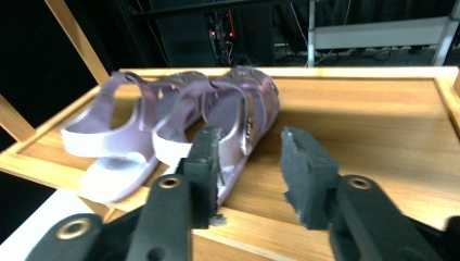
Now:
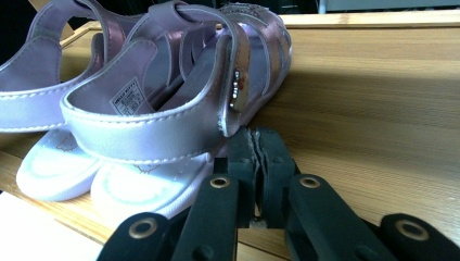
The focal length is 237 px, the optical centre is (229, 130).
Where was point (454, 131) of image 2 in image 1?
[385, 149]
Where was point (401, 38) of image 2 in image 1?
[358, 87]
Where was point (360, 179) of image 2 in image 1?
hidden
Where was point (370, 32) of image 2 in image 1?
[337, 81]
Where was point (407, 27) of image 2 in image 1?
[362, 79]
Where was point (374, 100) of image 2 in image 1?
[338, 130]
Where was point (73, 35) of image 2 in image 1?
hidden
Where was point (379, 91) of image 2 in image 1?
[341, 124]
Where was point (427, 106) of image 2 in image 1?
[371, 133]
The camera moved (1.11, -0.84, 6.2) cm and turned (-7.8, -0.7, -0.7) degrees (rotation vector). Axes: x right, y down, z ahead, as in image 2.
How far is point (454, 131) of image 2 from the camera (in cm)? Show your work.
In image 1: (385, 149)
Lens distortion: small
Corrected for the turn = (385, 149) rotated by (7.8, 0.7, 0.7) degrees = (389, 119)
Disparity in x = 389 - 454 = -65 px
Pixels from centre = 389 - 229 = 160 px
Depth = (focal length × move right - pixels from centre × move ahead) / disparity = (237 × 1.11 - 160 × 6.2) / (-65) = (263.07 - 992) / (-65) = -728.93 / (-65) = 11.2 cm
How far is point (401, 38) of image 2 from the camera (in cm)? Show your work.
In image 1: (358, 87)
Lens distortion: small
Corrected for the turn = (358, 87) rotated by (7.8, 0.7, 0.7) degrees = (367, 54)
Disparity in x = 367 - 401 = -34 px
Pixels from centre = 367 - 229 = 138 px
Depth = (focal length × move right - pixels from centre × move ahead) / disparity = (237 × 1.11 - 138 × 6.2) / (-34) = (263.07 - 855.6) / (-34) = -592.53 / (-34) = 17.4 cm
